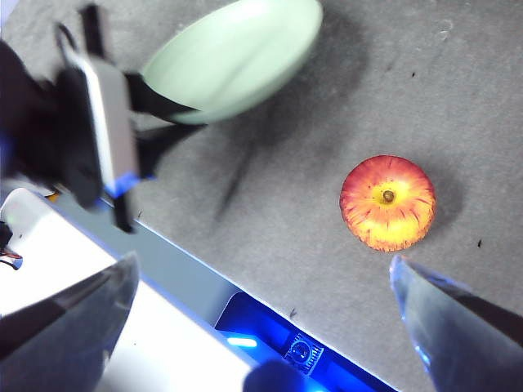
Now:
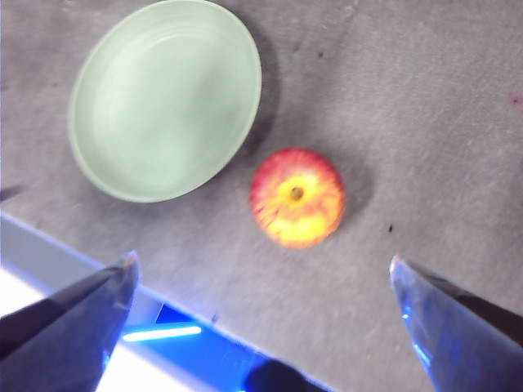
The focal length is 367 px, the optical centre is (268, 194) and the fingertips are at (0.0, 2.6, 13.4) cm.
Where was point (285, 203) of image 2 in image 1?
[377, 205]
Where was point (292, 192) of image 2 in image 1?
[384, 195]
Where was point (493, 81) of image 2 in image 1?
out of view
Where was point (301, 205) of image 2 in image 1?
[393, 208]
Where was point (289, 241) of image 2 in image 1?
[378, 241]
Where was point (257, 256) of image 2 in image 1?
[337, 259]
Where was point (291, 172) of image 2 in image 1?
[384, 177]
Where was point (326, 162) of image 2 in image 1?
[419, 170]
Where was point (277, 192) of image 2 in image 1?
[369, 193]
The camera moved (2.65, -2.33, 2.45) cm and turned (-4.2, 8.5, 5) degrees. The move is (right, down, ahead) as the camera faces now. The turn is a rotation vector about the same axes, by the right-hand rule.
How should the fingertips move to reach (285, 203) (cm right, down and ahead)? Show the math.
Match in image 1: (377, 205)
Lens distortion: small
Without the rotation = (377, 205) rotated by (4.2, -8.5, -5) degrees = (319, 171)
Parallax in x = 319 - 285 = 34 px
Pixels from centre = 319 - 268 = 51 px
Depth = (focal length * move right - pixels from centre * move ahead) / parallax = (367 * 2.65 - 51 * 2.45) / 34 = (972.55 - 124.95) / 34 = 847.6 / 34 = 24.9 cm
Right of the camera = (x - centre x) * depth / focal length = (285 - 268) * 24.9 / 367 = 1.2 cm
Down from the camera = (y - centre y) * depth / focal length = (203 - 194) * 24.9 / 367 = 0.6 cm
Offset = (right, down, depth) - fingertips = (1.2, 0.6, 24.9) - (0.0, 2.6, 13.4) = (1.2, -2.0, 11.5) cm
Between the fingers? no
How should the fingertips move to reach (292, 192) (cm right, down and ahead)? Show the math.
Match in image 1: (384, 195)
Lens distortion: small
Without the rotation = (384, 195) rotated by (4.2, -8.5, -5) degrees = (325, 161)
Parallax in x = 325 - 292 = 33 px
Pixels from centre = 325 - 268 = 57 px
Depth = (focal length * move right - pixels from centre * move ahead) / parallax = (367 * 2.65 - 57 * 2.45) / 33 = (972.55 - 139.65) / 33 = 832.9 / 33 = 25.2 cm
Right of the camera = (x - centre x) * depth / focal length = (292 - 268) * 25.2 / 367 = 1.6 cm
Down from the camera = (y - centre y) * depth / focal length = (192 - 194) * 25.2 / 367 = -0.1 cm
Offset = (right, down, depth) - fingertips = (1.6, -0.1, 25.2) - (0.0, 2.6, 13.4) = (1.6, -2.7, 11.8) cm
Between the fingers? no
